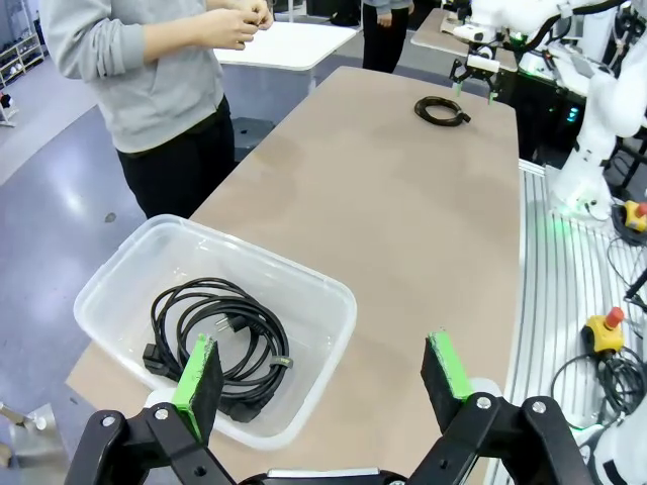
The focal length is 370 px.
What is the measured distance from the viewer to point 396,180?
734mm

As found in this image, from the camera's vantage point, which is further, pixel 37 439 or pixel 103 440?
pixel 37 439

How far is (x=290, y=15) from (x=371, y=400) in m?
4.693

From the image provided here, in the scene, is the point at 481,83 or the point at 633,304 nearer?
the point at 633,304

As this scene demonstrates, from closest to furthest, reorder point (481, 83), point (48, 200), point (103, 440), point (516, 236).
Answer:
point (103, 440) < point (516, 236) < point (48, 200) < point (481, 83)

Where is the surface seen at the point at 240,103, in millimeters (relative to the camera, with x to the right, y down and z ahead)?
(-655, -1181, 2750)

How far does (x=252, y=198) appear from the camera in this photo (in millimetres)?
695

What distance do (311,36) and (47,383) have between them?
6.401 feet

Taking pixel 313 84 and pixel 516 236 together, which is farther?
pixel 313 84

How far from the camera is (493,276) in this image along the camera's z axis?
1.898 ft

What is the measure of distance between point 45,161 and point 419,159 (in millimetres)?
2982

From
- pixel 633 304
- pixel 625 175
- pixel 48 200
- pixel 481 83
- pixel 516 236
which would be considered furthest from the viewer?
pixel 481 83

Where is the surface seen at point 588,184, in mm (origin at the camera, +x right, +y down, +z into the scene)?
(755, -186, 834)

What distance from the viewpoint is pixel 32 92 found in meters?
3.041

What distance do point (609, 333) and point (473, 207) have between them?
40.4 centimetres

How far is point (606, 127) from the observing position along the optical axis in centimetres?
70.7

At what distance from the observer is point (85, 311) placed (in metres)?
0.401

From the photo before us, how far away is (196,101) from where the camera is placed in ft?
2.514

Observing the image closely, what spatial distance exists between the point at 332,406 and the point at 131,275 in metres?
0.333

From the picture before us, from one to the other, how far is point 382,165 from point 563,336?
1.798 feet

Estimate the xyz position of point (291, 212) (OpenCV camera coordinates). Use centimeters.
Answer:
(-5.5, -6.9, 67.1)

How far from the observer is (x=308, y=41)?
1343mm

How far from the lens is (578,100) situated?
2.172m
